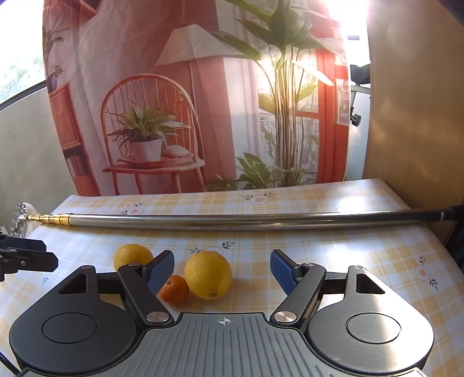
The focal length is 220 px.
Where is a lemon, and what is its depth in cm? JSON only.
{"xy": [208, 271], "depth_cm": 22.9}
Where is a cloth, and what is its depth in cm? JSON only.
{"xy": [385, 250], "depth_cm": 25.9}
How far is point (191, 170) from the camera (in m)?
0.787
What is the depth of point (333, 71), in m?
0.499
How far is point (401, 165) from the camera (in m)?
0.391
